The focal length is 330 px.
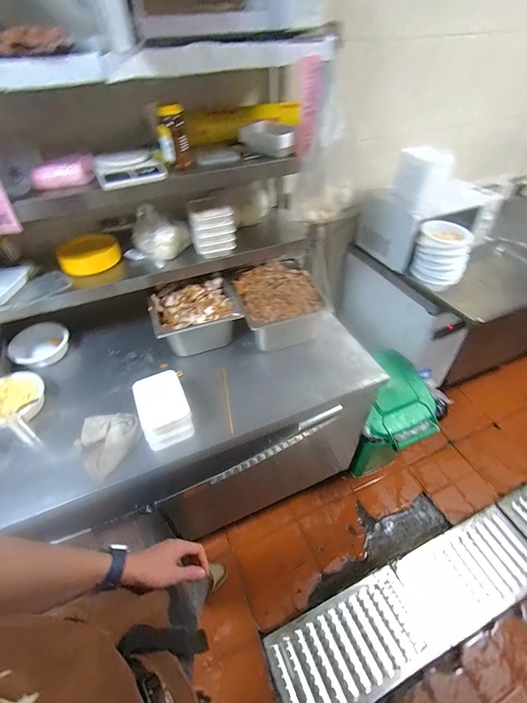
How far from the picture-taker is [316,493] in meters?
1.49

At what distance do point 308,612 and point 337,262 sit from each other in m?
1.53

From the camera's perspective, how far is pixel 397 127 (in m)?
1.29

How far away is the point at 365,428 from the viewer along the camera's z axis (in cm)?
118.6

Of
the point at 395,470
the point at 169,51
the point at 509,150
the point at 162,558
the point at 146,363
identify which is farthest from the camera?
the point at 509,150

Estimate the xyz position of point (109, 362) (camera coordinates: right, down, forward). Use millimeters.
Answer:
(-517, 37, 1105)

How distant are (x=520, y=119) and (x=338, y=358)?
1.81 m

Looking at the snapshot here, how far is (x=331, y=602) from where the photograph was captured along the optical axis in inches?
49.01

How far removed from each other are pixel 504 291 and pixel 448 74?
1.03 metres

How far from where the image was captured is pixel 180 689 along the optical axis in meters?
0.42

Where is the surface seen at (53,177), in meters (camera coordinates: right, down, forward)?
(-0.507, -0.421, 0.799)

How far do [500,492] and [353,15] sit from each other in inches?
76.31

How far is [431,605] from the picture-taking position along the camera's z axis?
1.25m

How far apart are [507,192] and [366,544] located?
1994 mm

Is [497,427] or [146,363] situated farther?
[497,427]

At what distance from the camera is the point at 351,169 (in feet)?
4.56

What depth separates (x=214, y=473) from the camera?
0.88 m

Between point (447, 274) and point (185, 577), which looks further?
point (447, 274)

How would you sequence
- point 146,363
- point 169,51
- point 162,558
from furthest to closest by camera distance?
1. point 146,363
2. point 169,51
3. point 162,558

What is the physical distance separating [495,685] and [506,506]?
66.5cm

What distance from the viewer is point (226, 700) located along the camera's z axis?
1078mm

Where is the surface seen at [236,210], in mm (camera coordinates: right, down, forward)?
(-93, -493, 1151)
